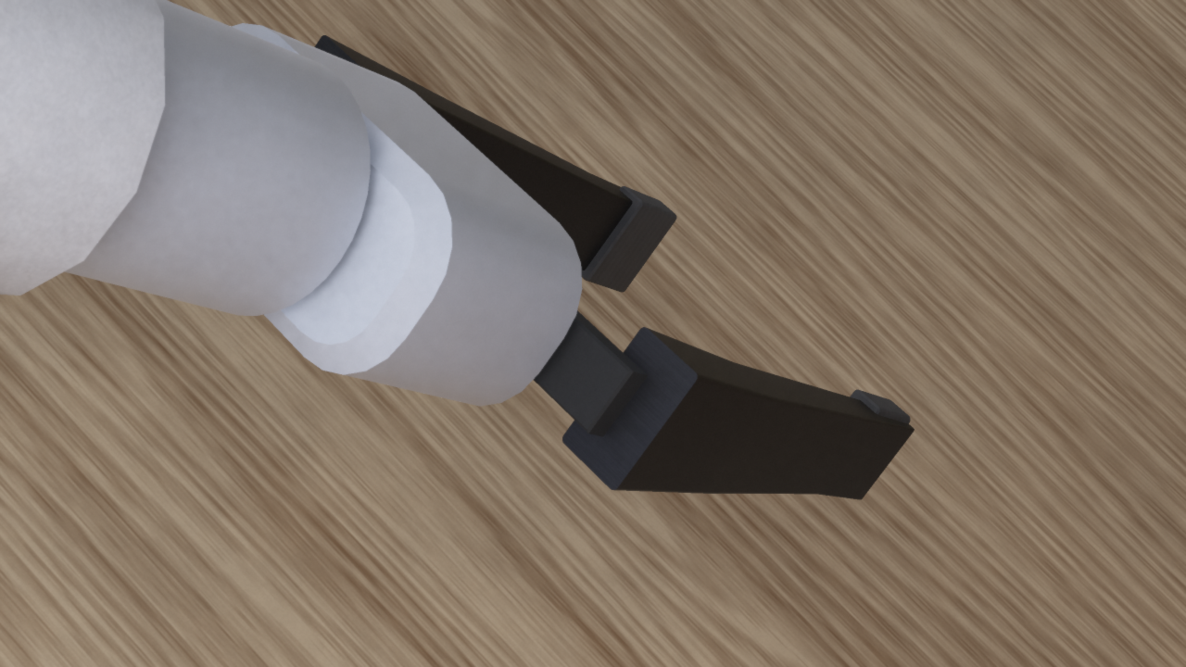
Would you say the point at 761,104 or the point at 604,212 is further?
the point at 761,104

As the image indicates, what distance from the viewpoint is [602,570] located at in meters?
0.612

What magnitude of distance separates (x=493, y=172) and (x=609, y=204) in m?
0.119

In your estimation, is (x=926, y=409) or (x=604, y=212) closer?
(x=604, y=212)

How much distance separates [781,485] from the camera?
1.538 ft

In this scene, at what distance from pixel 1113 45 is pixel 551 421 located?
26.8cm

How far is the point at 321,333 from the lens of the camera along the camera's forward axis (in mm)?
379

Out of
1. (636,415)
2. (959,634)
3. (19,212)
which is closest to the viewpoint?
(19,212)

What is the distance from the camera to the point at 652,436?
1.331 feet

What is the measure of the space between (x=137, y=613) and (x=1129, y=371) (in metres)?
0.313

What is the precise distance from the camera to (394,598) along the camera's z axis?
23.24 inches

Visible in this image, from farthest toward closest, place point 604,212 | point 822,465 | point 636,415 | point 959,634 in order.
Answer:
point 959,634 → point 604,212 → point 822,465 → point 636,415

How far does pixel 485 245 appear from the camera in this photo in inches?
15.01

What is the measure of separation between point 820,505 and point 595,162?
0.415 ft

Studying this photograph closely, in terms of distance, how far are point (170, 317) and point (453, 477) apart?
0.088 meters

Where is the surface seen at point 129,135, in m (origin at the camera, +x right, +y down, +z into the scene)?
(-0.065, -0.028, 0.321)

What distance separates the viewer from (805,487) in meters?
0.481

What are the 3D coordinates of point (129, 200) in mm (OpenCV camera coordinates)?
(-66, -19, 325)

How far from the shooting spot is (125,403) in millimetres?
600

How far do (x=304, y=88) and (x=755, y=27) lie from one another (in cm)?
38.8

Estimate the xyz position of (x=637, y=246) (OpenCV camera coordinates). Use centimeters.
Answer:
(1.1, -2.1, 54.5)

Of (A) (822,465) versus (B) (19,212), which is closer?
(B) (19,212)

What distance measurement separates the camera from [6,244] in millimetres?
317
